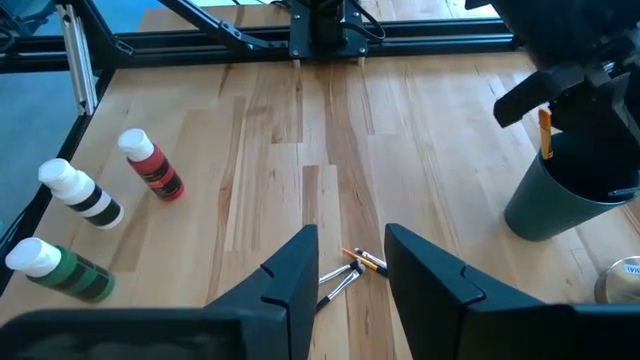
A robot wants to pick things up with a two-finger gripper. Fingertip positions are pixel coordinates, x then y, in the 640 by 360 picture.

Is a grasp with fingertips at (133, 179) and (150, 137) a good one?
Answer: Yes

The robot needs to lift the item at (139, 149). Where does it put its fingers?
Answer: [[122, 173], [169, 144]]

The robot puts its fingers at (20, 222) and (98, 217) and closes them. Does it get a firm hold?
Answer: No

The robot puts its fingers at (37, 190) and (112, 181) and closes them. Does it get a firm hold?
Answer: Yes

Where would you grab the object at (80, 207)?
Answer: [[49, 207], [98, 170]]

